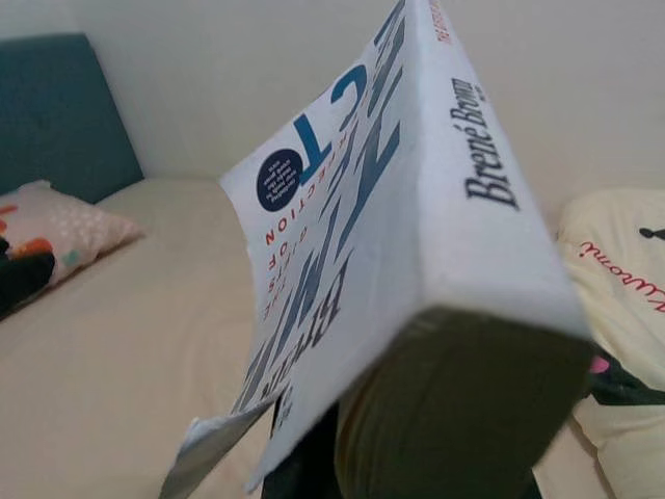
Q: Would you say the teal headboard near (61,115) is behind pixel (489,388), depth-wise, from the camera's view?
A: yes
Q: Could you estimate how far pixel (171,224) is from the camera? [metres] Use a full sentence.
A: In this image, the depth of pixel (171,224) is roughly 1.018 metres.
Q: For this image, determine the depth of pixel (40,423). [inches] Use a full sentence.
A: From where the picture was taken, pixel (40,423) is about 22.6 inches away.
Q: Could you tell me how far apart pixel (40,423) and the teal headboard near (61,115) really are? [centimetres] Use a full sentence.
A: Measured in 3D, the distance from pixel (40,423) to the teal headboard near (61,115) is 86.8 centimetres.
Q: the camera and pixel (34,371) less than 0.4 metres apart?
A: no
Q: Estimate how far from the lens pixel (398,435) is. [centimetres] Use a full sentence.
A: Pixel (398,435) has a depth from the camera of 6.7 centimetres.
